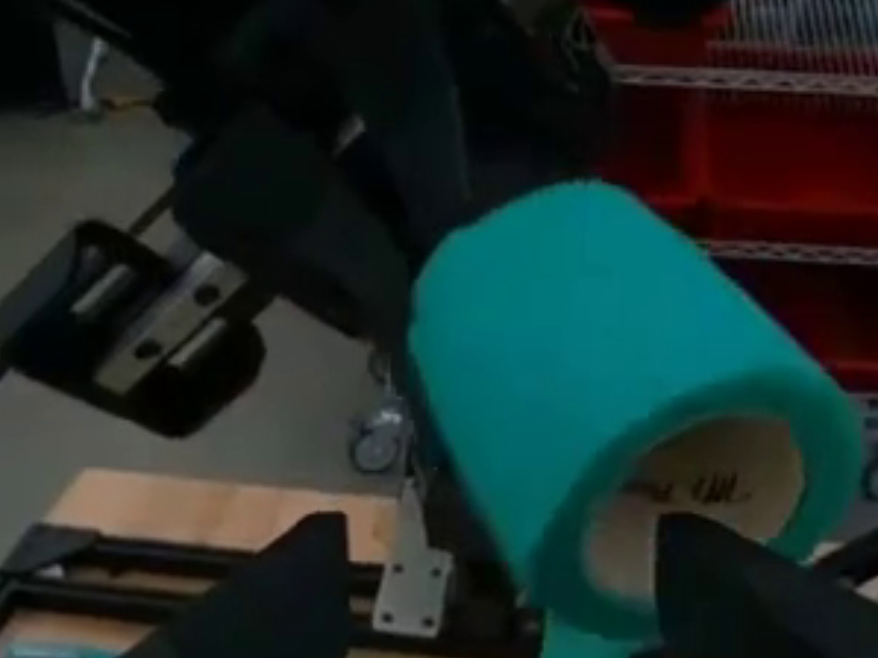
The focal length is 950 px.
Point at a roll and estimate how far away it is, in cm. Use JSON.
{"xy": [632, 403], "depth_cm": 10.8}
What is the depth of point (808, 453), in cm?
11.7
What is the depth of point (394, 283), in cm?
17.0
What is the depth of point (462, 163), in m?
0.167
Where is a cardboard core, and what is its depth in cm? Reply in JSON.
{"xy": [723, 471], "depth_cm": 12.1}
